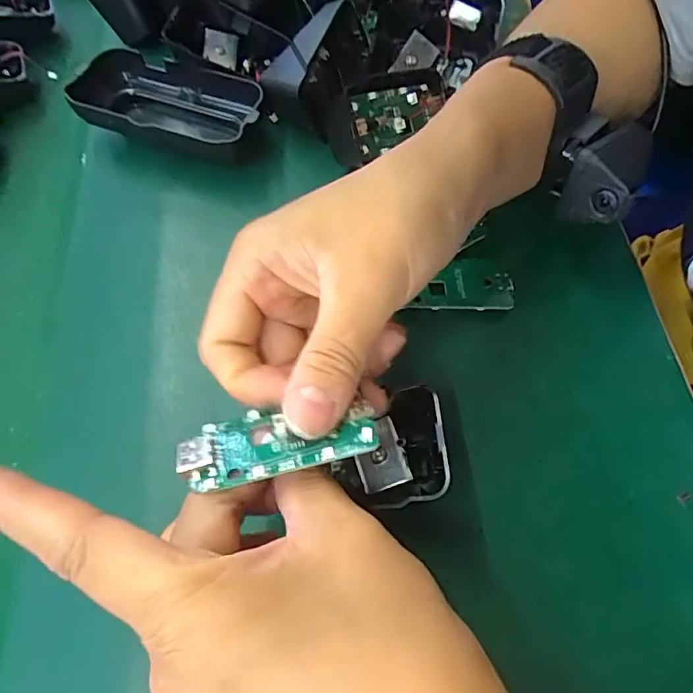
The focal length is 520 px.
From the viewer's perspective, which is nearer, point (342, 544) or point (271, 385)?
point (342, 544)

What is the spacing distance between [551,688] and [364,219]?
0.608 feet

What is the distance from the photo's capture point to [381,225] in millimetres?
167

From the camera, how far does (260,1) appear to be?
1.060 ft

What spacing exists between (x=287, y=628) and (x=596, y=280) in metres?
0.220

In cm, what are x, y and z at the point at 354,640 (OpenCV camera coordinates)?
(0.2, 7.0, 12.5)

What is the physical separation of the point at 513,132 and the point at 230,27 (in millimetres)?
215

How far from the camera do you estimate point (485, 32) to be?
0.315 m

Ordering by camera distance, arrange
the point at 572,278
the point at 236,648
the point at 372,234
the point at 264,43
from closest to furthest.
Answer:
the point at 236,648 < the point at 372,234 < the point at 572,278 < the point at 264,43

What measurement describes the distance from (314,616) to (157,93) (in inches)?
12.25

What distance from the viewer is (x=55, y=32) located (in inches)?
15.16

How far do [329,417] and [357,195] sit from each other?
73 mm

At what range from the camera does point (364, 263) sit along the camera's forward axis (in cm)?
16.6

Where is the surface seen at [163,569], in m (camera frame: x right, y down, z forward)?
(-0.044, 0.053, 0.125)

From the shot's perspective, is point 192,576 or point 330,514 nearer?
point 192,576

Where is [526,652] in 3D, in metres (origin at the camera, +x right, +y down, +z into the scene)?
(0.071, 0.120, 0.205)

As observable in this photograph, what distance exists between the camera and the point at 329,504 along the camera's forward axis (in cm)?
16.0

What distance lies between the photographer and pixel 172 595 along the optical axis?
0.122 meters

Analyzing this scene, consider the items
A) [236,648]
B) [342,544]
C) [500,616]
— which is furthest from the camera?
[500,616]

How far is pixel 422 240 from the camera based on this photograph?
172mm

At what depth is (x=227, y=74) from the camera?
30.1cm

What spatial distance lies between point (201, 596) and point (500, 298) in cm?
18.9

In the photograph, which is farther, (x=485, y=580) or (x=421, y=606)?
(x=485, y=580)
